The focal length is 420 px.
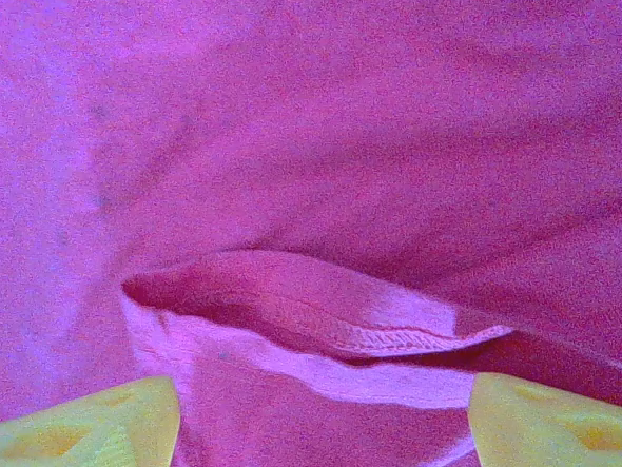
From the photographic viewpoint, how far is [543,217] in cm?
10.2

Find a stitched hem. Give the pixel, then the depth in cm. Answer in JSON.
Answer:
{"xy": [384, 334], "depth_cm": 10.8}

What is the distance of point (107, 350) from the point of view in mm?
157

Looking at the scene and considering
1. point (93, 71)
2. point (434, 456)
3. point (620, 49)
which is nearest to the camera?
point (620, 49)

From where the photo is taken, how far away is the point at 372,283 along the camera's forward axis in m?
0.109

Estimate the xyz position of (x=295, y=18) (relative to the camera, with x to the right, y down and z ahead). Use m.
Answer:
(-0.004, -0.062, 0.119)

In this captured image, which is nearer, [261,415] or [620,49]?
[620,49]

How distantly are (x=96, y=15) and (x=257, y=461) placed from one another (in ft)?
0.530

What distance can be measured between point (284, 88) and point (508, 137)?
6.4 cm

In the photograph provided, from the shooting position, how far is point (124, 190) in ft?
0.492

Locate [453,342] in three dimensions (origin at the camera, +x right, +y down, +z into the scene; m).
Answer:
(0.036, 0.028, 0.104)

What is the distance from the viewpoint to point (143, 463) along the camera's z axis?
7.7 centimetres

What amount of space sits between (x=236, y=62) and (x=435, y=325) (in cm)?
9.7

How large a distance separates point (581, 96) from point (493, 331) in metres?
0.059

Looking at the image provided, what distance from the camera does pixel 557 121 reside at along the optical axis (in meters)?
0.098

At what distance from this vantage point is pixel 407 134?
0.111 metres

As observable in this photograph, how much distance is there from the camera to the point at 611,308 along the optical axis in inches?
3.80

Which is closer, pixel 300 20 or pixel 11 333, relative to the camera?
pixel 300 20
